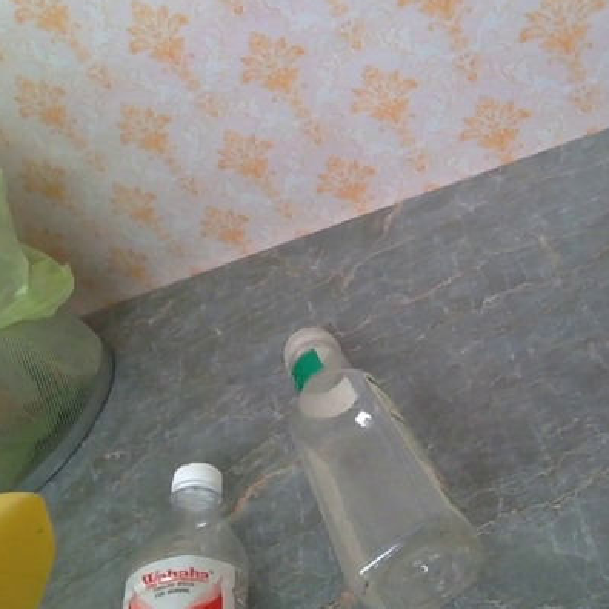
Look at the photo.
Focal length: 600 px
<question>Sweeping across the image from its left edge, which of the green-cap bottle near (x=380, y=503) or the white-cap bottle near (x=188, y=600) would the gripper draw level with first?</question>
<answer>The white-cap bottle.</answer>
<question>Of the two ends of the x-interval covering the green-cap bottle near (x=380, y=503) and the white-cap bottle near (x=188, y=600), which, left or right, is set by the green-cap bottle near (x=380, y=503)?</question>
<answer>Right.</answer>
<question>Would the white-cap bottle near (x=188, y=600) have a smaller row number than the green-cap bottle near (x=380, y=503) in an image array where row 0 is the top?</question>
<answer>No.</answer>
